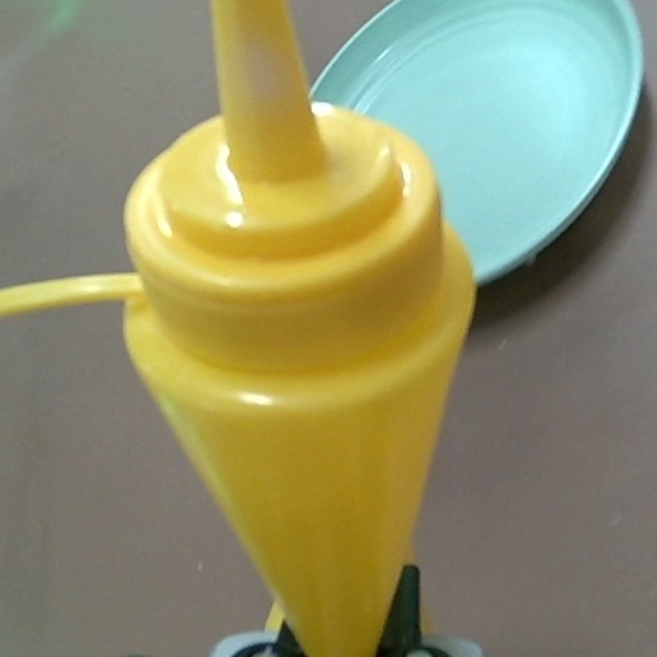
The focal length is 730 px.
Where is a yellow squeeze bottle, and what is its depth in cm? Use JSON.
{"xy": [297, 325], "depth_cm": 7.0}
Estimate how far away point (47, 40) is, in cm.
69.9
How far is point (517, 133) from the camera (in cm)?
35.7
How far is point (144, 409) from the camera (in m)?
0.431
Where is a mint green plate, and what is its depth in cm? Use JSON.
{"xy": [508, 62], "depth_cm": 37.6}
